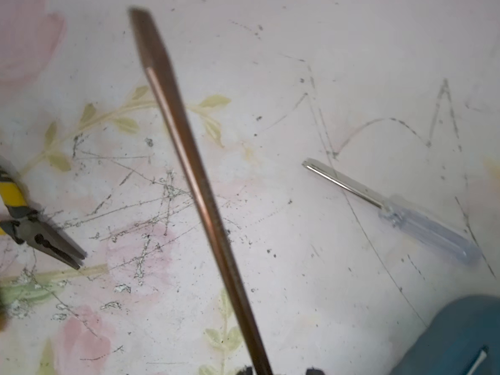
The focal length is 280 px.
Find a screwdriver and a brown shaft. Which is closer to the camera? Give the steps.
Screwdriver: pixel (433, 234), depth ~ 22.1 cm
Brown shaft: pixel (152, 51), depth ~ 5.3 cm
Depths: 5.3 < 22.1
Closer: brown shaft
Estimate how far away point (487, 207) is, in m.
0.216
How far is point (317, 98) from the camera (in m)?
0.238
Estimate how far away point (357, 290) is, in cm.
22.9
